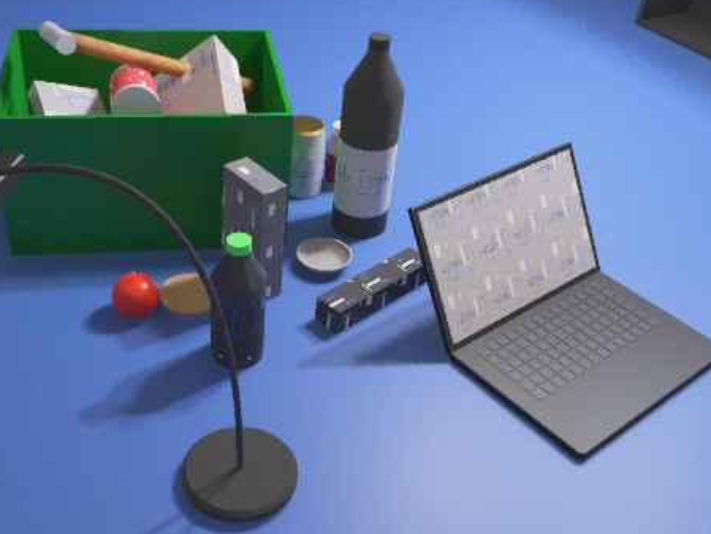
Less than 0.59 m from the camera: is that where the laptop located at (548,306) is?
a) No
b) Yes
Answer: a)
which one is more distant pixel (501,132) or the bottle located at (239,303)
a) the bottle located at (239,303)
b) pixel (501,132)
Answer: b)
the depth at the box located at (369,290)?
a) 0.75 m
b) 1.22 m
c) 0.28 m
d) 0.46 m
Answer: b)
If you measured straight from the box located at (369,290) to the laptop located at (548,306) with a ruler, what would you get?
a) 0.43 m
b) 0.26 m
Answer: b)
is pixel (673,222) nearer to camera compared to pixel (578,433)
a) No
b) Yes
Answer: a)
If I drew a straight line from the bottle located at (239,303) to pixel (422,276), how long would it be?
a) 0.59 m
b) 0.19 m
c) 0.33 m
Answer: c)
Say whether pixel (100,200) is located less than 0.6 m from the camera that shot this.
a) No
b) Yes
Answer: a)
Find the distance between pixel (422,276) and the camera.
a) 0.61 m
b) 1.29 m
Answer: b)
